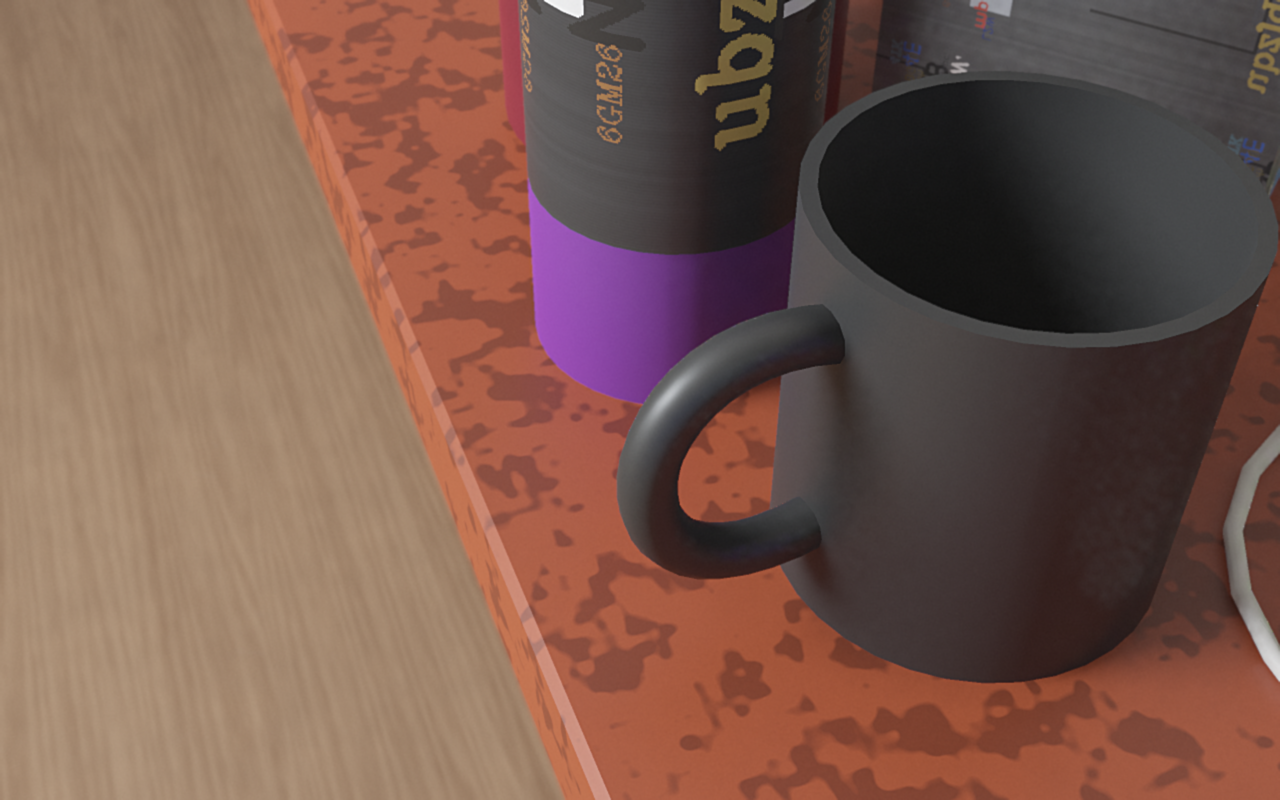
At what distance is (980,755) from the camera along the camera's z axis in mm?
263

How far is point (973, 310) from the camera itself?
30.8 centimetres

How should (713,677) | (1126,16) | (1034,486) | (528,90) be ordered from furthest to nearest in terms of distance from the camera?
(1126,16) → (528,90) → (713,677) → (1034,486)

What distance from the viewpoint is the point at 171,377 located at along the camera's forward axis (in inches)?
54.52

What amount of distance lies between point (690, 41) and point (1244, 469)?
14.1cm

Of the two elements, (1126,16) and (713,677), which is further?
(1126,16)

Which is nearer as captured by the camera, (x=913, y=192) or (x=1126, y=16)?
(x=913, y=192)

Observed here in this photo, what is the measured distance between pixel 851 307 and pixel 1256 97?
0.16 metres

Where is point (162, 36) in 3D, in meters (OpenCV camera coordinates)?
(-0.563, -0.428, 1.823)

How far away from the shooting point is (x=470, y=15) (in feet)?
1.46

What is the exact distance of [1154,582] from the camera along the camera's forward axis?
0.908 feet

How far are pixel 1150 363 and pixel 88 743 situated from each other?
1024 millimetres

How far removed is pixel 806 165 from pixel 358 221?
0.15 m

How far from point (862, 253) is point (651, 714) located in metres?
0.09

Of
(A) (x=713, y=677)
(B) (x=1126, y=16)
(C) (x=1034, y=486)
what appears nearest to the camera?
(C) (x=1034, y=486)

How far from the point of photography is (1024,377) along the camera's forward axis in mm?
225

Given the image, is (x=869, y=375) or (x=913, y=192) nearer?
(x=869, y=375)

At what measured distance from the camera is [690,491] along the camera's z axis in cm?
30.8

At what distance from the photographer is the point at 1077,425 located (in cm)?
23.1

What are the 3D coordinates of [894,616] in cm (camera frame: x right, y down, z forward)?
(4.4, 3.8, 26.9)

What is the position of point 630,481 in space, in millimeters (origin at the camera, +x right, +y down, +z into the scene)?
(-1, 13, 242)

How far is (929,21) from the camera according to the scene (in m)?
0.38

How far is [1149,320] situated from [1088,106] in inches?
1.65
